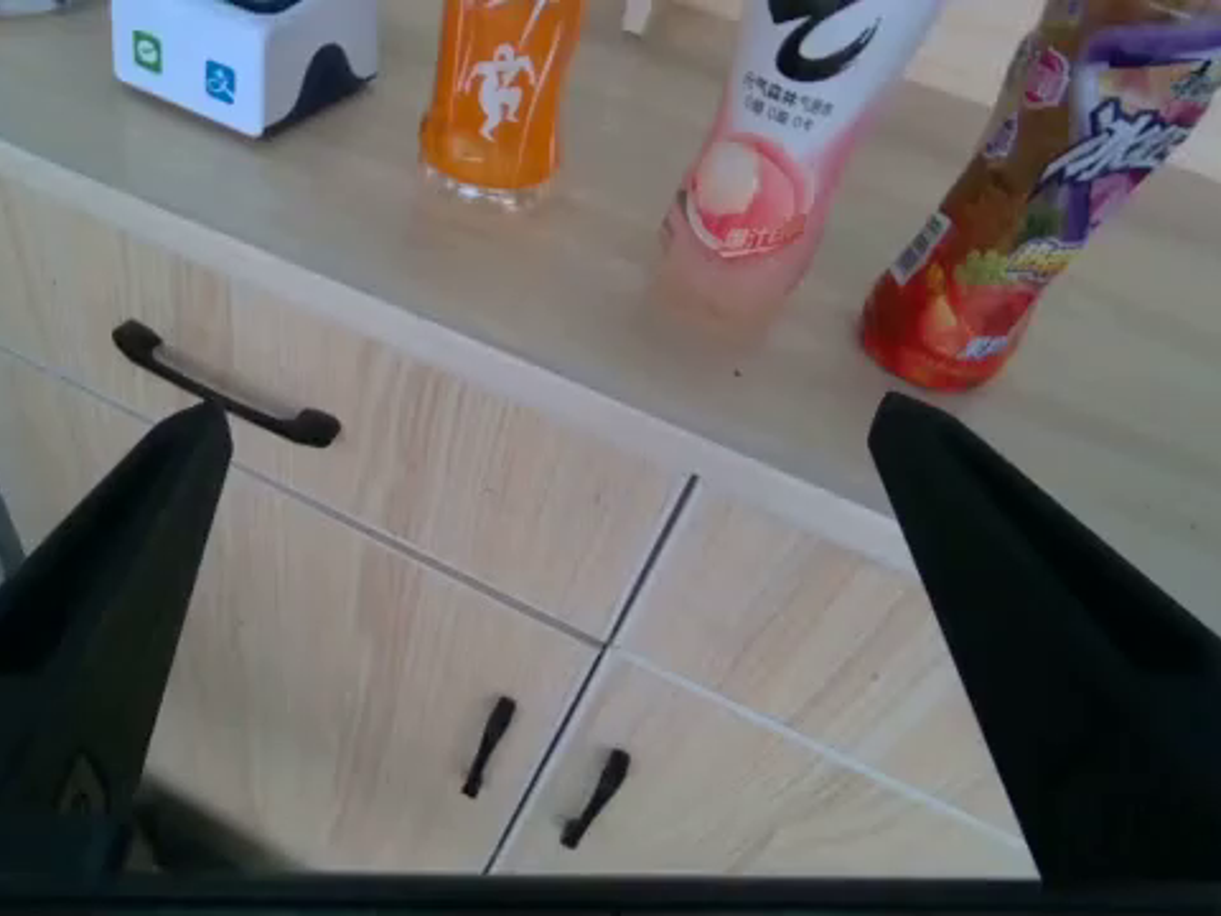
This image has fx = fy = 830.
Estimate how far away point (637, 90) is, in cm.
53.9
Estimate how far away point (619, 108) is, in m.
0.52
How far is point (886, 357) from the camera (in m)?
0.37
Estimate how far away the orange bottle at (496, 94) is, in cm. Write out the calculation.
Real size ≈ 5.8 cm
Endpoints: (433, 84), (561, 106)
Size in pixels = √((561 - 433)² + (106 - 84)²) = 130 px
Depth = focal length × real size / size in pixels = 830 × 5.8 / 130 = 37.0 cm
